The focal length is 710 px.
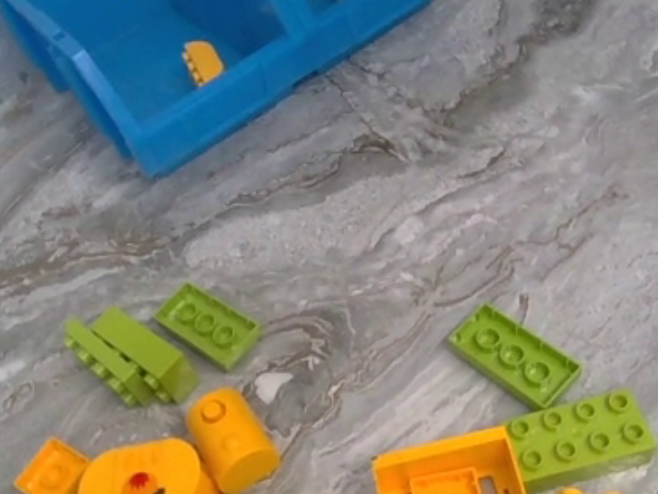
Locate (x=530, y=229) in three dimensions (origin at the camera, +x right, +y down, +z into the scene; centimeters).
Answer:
(12.4, -1.0, 43.6)

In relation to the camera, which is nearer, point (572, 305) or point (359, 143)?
point (572, 305)

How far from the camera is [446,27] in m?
0.59

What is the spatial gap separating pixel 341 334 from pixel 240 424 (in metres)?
0.09

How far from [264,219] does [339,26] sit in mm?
165

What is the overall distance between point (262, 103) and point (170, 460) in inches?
11.19

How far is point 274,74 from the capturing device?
1.719ft

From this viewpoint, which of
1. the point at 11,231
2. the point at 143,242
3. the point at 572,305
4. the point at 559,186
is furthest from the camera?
the point at 11,231

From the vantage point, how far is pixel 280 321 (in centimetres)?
42.8

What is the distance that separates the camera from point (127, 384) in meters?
0.39

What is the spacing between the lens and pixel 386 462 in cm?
32.5

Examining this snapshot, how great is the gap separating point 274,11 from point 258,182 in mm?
124

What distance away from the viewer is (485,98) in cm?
52.2

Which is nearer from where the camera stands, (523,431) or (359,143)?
(523,431)

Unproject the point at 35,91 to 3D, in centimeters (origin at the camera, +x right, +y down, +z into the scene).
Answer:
(-27.0, -14.3, 64.9)

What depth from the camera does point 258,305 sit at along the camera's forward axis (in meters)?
0.44

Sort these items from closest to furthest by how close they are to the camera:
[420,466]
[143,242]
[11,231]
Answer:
[420,466] < [143,242] < [11,231]

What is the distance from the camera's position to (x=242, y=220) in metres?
0.49

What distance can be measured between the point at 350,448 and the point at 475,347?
3.37 inches

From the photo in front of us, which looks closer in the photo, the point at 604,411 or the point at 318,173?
the point at 604,411

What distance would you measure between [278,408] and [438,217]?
0.16m

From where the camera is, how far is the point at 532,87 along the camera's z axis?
1.701 ft

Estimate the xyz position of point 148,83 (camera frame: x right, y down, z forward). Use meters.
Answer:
(-0.155, -0.140, 0.611)
